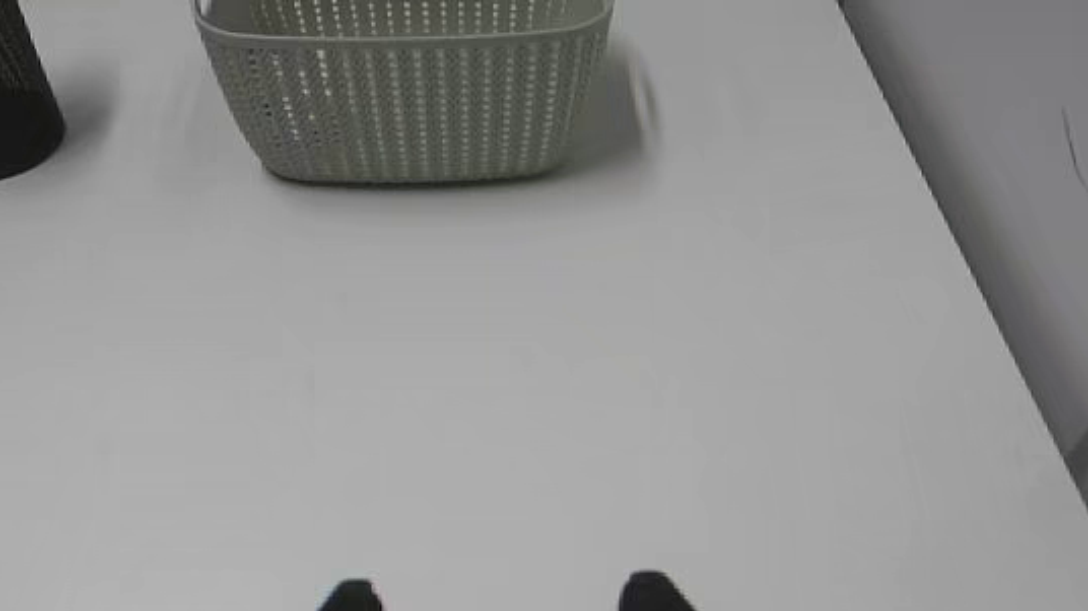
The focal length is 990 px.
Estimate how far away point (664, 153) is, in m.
0.562
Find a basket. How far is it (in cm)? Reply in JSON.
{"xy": [344, 90], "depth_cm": 49.0}
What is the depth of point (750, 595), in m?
0.382
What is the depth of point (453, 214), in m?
0.528
